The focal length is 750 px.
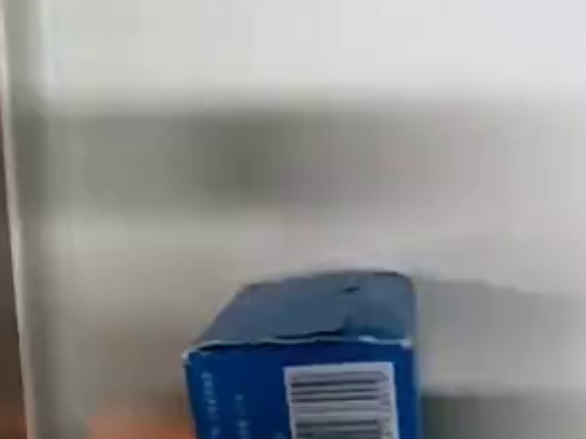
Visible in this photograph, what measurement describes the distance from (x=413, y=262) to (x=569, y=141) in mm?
58

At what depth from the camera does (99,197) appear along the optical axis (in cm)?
24.0

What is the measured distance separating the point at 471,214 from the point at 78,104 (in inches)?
4.75

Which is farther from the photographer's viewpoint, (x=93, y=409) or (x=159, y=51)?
(x=93, y=409)

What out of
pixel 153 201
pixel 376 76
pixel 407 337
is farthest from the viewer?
pixel 153 201

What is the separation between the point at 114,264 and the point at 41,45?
6.7 centimetres

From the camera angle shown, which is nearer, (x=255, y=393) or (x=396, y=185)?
(x=255, y=393)

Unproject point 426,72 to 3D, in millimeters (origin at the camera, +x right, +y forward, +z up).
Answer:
(38, 213, 42)

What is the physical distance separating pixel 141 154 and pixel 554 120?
0.399 ft

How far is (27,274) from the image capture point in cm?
24.6

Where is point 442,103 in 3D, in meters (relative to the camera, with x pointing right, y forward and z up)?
(0.043, 0.213, 0.033)

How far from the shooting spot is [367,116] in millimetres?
219

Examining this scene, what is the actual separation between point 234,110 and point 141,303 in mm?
68

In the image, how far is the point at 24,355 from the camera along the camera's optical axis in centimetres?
25.0

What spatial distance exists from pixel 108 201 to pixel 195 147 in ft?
0.107

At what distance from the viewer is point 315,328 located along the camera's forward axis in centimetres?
17.7

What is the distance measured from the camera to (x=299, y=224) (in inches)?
9.01

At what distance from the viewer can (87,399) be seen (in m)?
0.254

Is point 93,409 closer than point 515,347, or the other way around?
point 515,347

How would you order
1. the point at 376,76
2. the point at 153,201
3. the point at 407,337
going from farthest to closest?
the point at 153,201 → the point at 376,76 → the point at 407,337

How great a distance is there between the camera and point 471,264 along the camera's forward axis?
0.220 meters

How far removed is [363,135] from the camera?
0.220 m

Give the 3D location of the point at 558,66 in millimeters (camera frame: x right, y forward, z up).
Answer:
(74, 205, 43)
